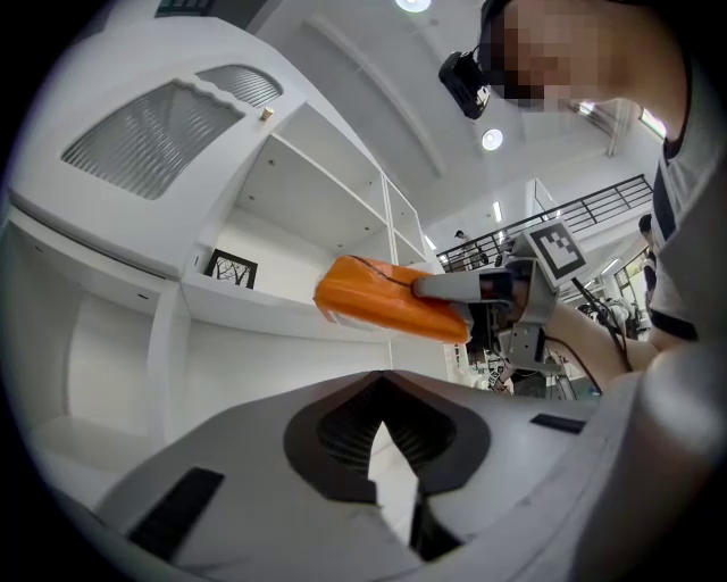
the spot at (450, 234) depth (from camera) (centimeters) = 437.0
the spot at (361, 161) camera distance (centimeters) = 56.7
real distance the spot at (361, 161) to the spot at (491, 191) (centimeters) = 456.7
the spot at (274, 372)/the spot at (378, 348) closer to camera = spot at (274, 372)
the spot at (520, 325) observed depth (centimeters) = 13.2
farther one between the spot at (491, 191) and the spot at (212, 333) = spot at (491, 191)
